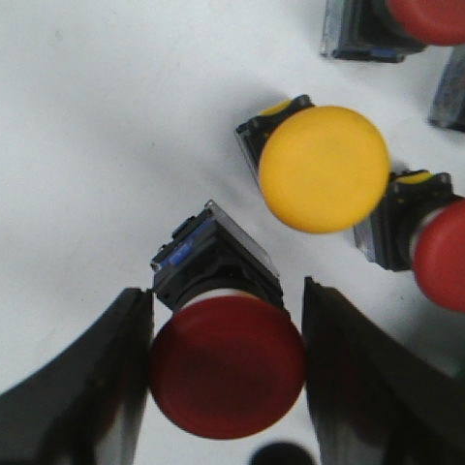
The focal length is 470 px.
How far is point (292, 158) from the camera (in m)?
0.14
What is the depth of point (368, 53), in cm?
18.0
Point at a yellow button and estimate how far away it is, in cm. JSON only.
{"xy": [324, 170], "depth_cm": 13.7}
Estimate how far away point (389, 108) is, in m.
0.21
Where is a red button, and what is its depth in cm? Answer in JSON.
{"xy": [229, 356], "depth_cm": 10.8}
